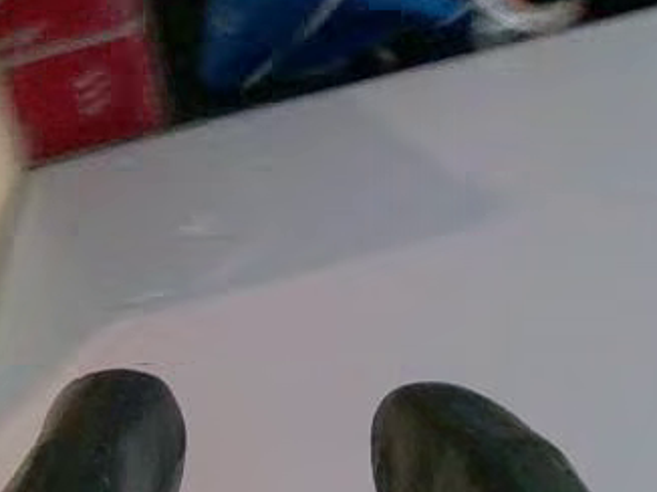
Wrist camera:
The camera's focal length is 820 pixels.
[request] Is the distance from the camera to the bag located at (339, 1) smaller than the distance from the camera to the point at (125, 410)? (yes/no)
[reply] no
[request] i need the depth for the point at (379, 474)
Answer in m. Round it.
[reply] 0.10 metres
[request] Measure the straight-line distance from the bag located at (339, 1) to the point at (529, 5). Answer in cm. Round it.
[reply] 23 centimetres
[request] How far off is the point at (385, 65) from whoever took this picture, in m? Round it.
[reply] 0.97 metres
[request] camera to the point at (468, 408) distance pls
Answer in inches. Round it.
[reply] 3 inches
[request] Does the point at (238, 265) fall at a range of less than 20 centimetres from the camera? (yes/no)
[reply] no
